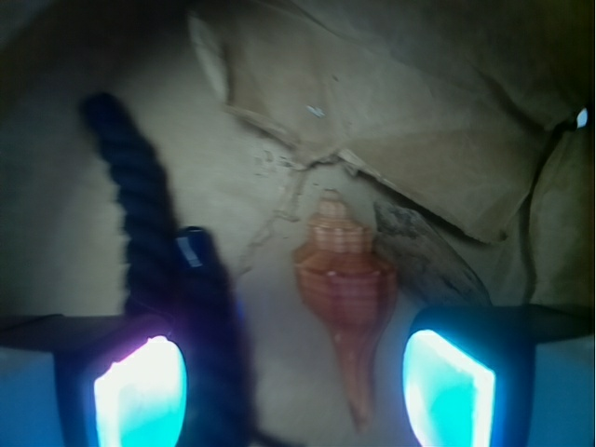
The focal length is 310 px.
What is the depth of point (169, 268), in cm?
10.3
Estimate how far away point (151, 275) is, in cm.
10.0
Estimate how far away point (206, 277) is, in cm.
10.5
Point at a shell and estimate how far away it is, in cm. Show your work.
Pixel: (346, 283)
Opposite edges: (321, 320), (396, 288)
Apparent span = √((396 - 321)² + (320 - 288)²) = 82 px
Real span ≈ 2.6 cm
Distance = focal length · real span / apparent span = 310 · 2.6 / 82 = 9.8 cm
